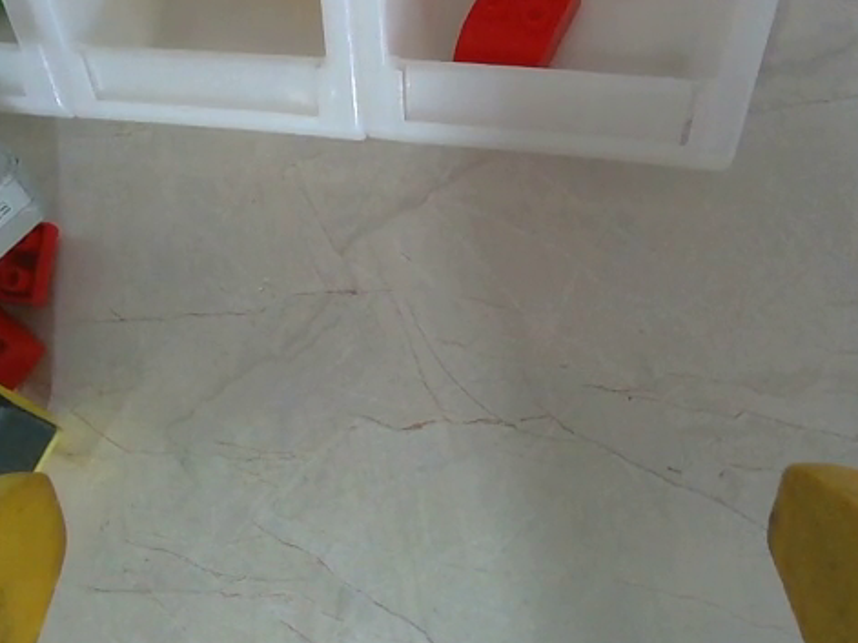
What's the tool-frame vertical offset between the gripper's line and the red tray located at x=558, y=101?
up by 0.012 m
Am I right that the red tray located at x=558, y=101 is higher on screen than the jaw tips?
yes
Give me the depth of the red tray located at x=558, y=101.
0.225 m
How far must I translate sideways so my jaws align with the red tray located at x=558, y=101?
right by 0.046 m
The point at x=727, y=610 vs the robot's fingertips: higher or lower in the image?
lower
